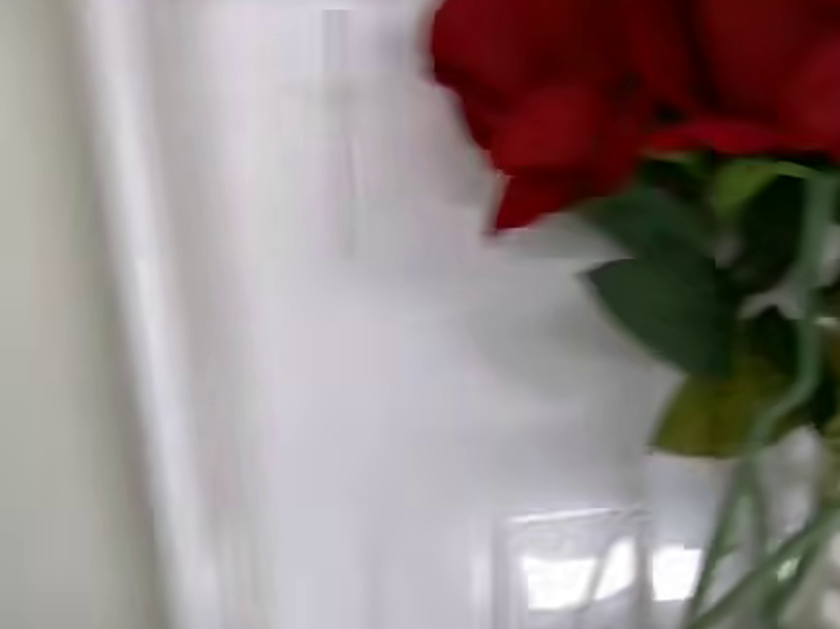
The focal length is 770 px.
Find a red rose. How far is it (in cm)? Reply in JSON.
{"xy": [562, 53], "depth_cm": 18.8}
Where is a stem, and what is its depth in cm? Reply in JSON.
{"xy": [722, 606], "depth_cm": 30.1}
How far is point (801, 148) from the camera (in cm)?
16.2
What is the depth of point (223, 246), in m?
0.250
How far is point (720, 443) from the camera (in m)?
0.226
